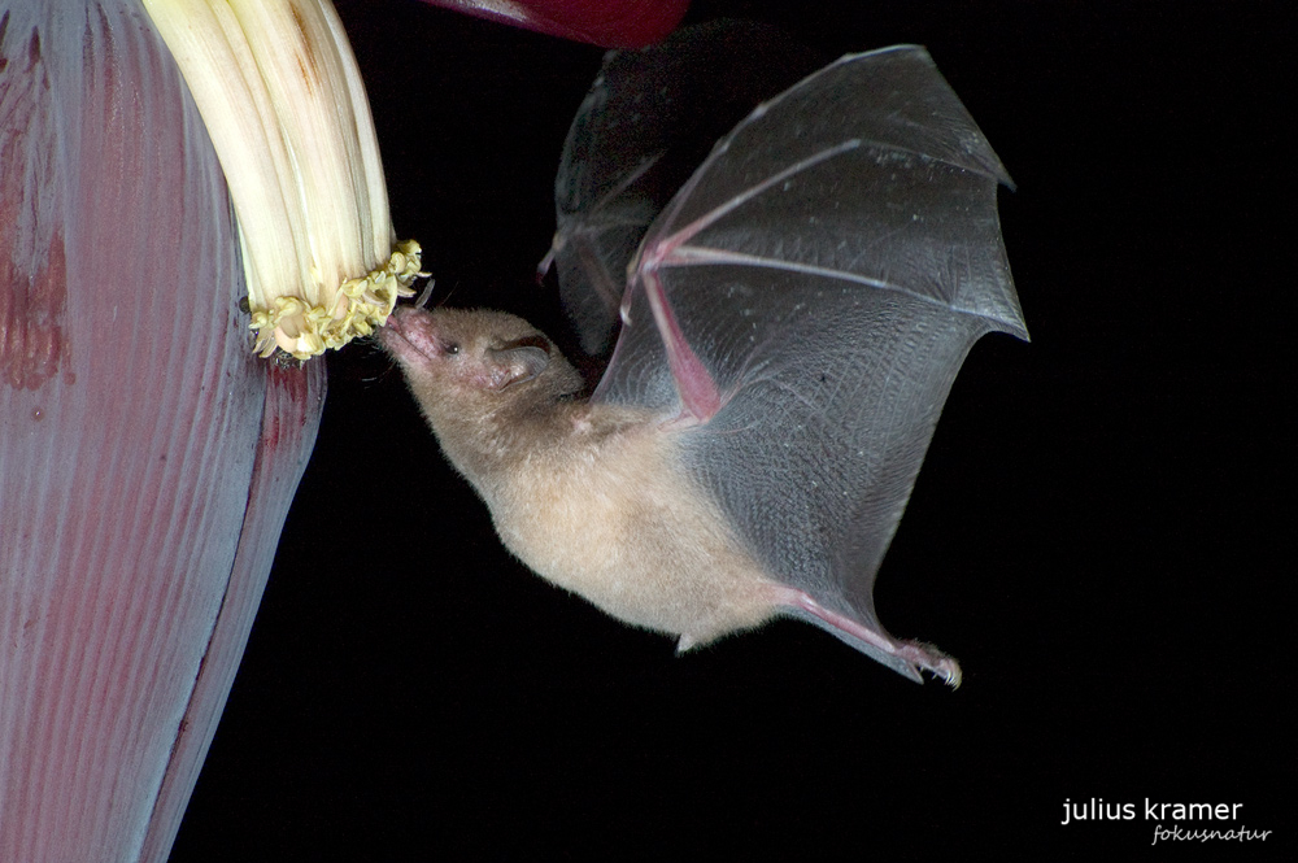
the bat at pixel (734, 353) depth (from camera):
19.0cm
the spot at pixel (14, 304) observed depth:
13.5cm
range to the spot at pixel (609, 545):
20.0cm
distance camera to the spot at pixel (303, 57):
14.3cm
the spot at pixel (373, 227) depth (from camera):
15.1cm
